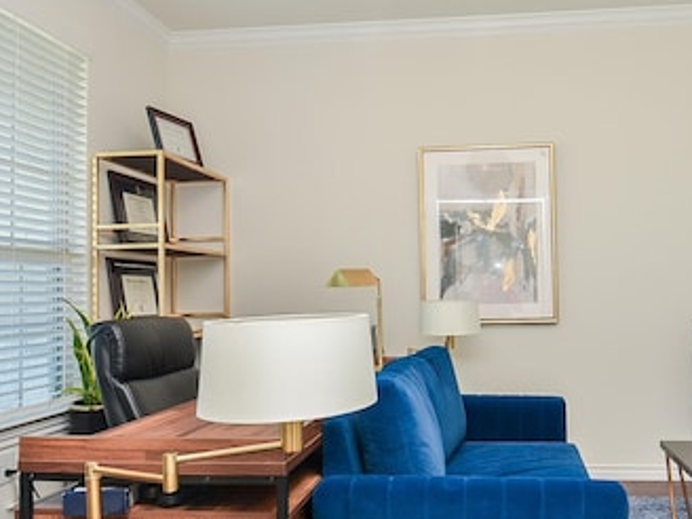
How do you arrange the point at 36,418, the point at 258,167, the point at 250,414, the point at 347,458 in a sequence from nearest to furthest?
the point at 250,414
the point at 347,458
the point at 36,418
the point at 258,167

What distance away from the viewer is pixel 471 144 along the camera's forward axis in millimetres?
3436

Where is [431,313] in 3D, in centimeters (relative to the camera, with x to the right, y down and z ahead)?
(45, 27, 297)

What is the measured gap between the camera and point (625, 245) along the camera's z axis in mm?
3161

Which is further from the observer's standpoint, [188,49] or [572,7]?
[188,49]

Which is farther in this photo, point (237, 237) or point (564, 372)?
point (237, 237)

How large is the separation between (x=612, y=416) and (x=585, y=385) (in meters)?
0.24

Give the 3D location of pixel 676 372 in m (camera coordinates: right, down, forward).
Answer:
(1.87, 0.64, 3.04)

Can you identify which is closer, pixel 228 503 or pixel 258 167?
pixel 228 503

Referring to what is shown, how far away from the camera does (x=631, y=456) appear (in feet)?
10.1

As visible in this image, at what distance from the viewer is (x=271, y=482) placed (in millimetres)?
1597

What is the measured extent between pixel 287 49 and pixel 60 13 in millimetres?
1174

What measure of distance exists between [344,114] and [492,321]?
152 centimetres

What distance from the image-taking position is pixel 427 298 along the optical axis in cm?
345

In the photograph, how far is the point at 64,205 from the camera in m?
3.12

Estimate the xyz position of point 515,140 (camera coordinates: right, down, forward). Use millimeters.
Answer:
(1007, -699, 3376)

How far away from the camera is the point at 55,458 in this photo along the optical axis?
1524 mm

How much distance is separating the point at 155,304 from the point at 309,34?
181cm

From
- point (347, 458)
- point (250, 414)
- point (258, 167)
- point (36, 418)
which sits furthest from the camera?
point (258, 167)

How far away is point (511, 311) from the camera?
3.29 meters

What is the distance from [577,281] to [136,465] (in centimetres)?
253

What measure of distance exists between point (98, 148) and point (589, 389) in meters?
2.91

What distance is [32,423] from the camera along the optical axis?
9.26ft
